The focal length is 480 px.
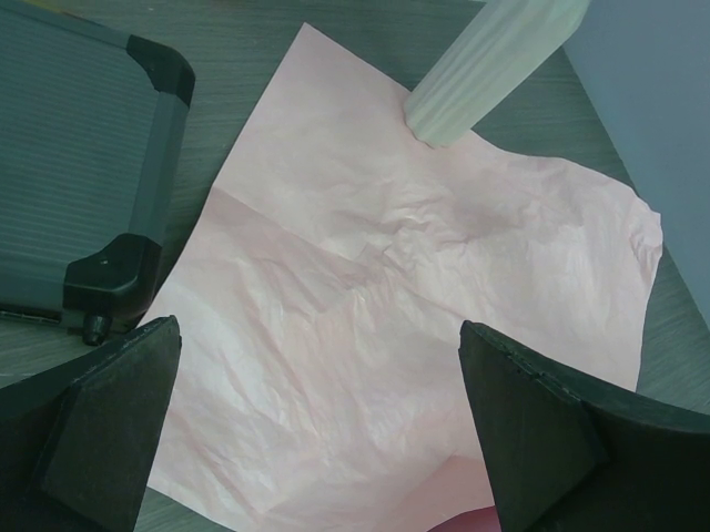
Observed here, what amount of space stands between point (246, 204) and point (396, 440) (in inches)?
9.91

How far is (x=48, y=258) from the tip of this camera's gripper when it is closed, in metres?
0.20

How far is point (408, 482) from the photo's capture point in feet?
1.35

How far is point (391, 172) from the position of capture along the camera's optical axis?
1.798ft

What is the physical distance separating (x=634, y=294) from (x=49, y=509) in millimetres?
694

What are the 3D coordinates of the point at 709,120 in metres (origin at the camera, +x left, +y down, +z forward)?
(-0.504, -0.208, 0.710)

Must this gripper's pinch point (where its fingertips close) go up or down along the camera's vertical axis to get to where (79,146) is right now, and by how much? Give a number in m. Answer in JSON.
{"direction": "up", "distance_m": 0.095}

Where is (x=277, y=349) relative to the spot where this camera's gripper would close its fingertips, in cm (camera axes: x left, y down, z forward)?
(4.9, 4.7, 22.5)

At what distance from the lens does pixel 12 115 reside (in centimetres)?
28.0

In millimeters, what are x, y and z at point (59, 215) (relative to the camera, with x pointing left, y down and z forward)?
(176, -30, 274)

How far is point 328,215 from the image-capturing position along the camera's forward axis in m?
0.48

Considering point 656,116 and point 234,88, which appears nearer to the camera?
point 234,88

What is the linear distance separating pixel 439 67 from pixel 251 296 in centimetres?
34.3

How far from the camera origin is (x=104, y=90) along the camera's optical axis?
0.31 m

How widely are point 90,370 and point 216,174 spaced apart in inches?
14.79

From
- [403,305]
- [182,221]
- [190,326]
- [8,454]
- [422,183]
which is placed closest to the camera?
[8,454]

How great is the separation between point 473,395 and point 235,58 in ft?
1.57

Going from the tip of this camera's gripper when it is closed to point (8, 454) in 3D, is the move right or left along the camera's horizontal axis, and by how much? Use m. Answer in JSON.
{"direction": "left", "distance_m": 0.038}

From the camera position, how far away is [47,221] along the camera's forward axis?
0.27 m

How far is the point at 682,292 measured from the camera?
0.74 meters

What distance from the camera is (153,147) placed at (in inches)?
12.43

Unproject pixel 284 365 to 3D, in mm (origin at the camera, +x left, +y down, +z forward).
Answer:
(55, 78, 372)

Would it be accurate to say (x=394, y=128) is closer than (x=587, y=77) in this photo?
Yes

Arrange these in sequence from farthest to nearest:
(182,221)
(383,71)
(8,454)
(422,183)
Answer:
(383,71) → (422,183) → (182,221) → (8,454)

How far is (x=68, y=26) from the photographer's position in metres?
0.32

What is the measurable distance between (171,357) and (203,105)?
15.33 inches

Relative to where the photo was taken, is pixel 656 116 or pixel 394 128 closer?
pixel 394 128
